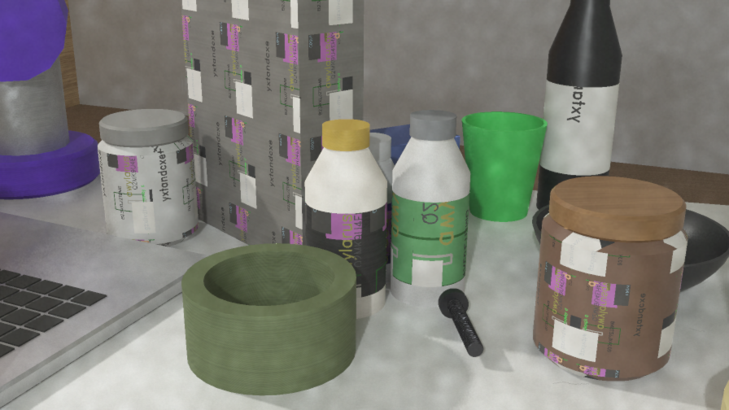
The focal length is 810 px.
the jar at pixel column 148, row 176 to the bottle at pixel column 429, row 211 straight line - 0.223 m
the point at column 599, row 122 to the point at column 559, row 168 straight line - 0.051 m
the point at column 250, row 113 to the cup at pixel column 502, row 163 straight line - 0.213 m
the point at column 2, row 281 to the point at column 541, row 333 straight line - 0.356 m
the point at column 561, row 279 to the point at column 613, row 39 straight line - 0.291 m
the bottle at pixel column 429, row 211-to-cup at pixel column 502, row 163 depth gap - 0.150 m
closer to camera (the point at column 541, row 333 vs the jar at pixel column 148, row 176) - The point at column 541, row 333
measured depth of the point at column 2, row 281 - 0.548 m
